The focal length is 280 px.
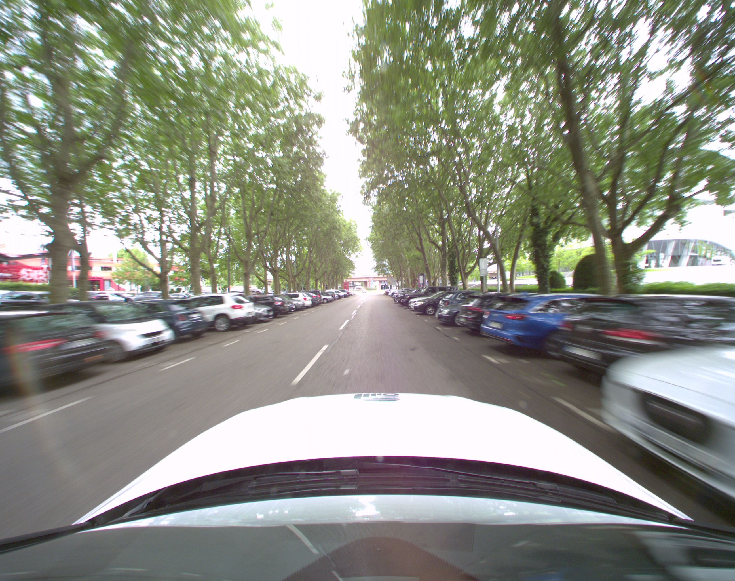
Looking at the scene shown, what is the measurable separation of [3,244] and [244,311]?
257 ft

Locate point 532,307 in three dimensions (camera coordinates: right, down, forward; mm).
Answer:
(3669, 410, 6292)

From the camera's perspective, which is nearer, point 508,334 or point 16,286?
point 508,334

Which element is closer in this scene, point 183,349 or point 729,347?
point 729,347

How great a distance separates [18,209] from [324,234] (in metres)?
25.8

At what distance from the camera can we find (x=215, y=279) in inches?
1197

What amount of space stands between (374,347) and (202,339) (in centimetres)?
673

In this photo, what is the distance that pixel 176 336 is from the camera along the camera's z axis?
9.05m

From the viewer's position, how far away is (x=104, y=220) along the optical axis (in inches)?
861

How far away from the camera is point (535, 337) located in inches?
238

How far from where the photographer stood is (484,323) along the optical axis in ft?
24.3

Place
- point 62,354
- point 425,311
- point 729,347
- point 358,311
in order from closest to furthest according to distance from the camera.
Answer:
point 729,347
point 62,354
point 425,311
point 358,311

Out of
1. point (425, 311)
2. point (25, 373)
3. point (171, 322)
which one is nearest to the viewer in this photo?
point (25, 373)

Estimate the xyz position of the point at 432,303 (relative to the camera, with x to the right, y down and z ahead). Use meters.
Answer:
(3.53, 0.85, 16.16)

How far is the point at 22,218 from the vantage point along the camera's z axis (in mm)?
18189

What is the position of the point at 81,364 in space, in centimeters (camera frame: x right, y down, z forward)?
(-547, 141, 517)

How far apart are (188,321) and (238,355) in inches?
154

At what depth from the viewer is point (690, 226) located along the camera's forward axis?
17773 mm

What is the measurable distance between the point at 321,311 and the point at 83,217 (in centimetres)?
1973

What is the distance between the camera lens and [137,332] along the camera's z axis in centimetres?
701

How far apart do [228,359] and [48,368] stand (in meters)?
2.84

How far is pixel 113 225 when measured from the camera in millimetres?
21089
